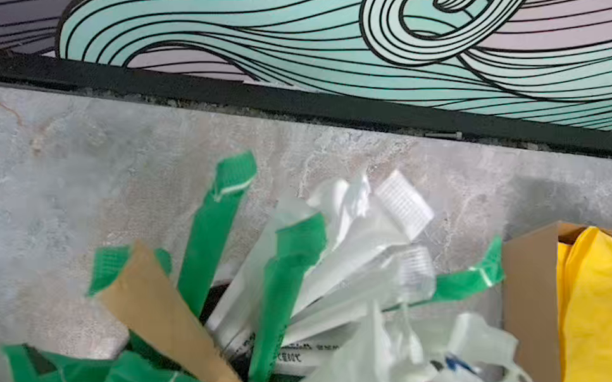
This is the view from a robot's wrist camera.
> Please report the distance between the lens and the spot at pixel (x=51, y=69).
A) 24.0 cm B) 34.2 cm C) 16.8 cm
B
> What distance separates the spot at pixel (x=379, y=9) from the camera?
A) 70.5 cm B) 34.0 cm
B
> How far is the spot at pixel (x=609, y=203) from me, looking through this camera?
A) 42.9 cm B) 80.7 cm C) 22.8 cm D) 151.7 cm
A
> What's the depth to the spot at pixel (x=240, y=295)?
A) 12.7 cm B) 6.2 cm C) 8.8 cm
A
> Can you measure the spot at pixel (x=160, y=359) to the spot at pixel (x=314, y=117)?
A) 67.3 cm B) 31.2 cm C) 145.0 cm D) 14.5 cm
B
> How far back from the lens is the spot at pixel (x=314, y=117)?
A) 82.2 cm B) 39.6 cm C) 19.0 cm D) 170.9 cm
B
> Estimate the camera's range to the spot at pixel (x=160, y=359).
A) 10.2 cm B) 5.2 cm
A
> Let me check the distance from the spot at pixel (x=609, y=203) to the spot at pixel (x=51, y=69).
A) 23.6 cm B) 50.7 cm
B
